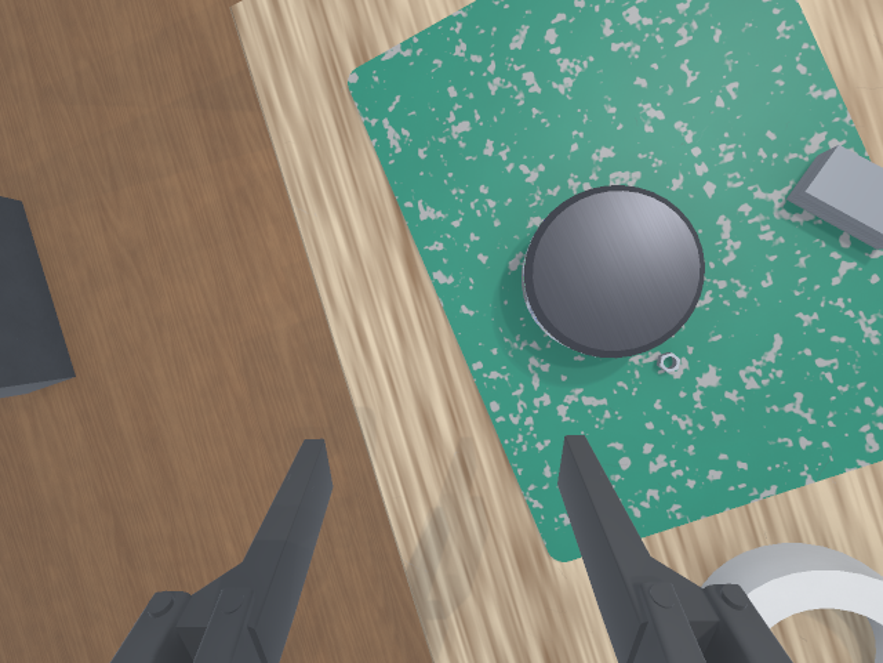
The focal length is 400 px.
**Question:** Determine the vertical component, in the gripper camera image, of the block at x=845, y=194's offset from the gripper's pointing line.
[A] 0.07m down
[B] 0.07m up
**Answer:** [B]

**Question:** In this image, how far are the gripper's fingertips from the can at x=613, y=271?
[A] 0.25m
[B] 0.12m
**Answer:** [B]

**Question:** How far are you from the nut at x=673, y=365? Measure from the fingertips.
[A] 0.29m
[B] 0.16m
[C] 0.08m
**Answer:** [B]

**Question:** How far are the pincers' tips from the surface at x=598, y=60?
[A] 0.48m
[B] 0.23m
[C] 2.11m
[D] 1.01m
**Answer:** [B]

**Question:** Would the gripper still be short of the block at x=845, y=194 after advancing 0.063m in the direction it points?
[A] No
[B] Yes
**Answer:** [B]

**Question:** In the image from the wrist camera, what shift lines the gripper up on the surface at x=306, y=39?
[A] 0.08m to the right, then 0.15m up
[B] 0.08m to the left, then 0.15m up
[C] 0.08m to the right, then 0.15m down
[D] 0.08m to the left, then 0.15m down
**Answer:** [B]

